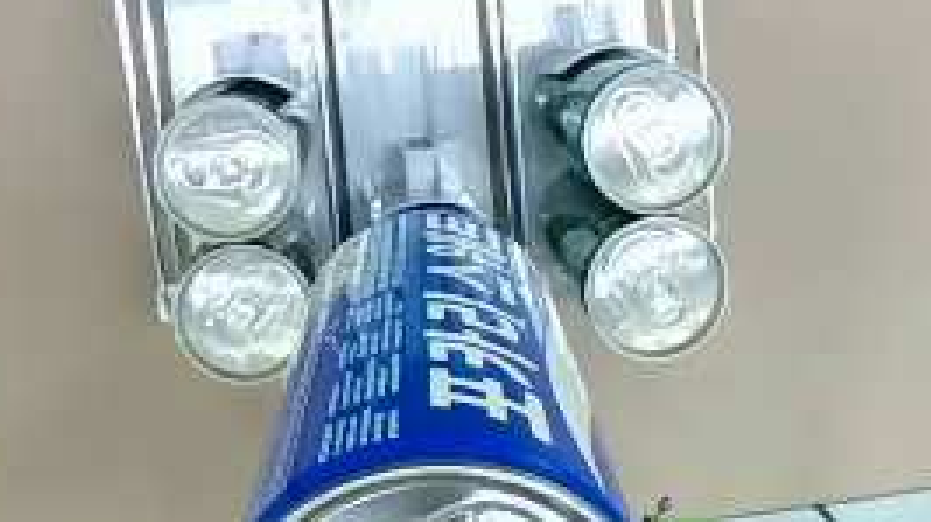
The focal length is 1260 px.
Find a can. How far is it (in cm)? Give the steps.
Pixel: (635, 117)
Edges: (583, 165), (697, 77)
Apparent span = √((697 − 583)² + (165 − 77)²) = 144 px
True span ≈ 5.0 cm
Distance = focal length × true span / apparent span = 1260 × 5.0 / 144 = 43.8 cm
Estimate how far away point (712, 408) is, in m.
0.60
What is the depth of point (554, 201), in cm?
53.4
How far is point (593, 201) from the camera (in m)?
0.47
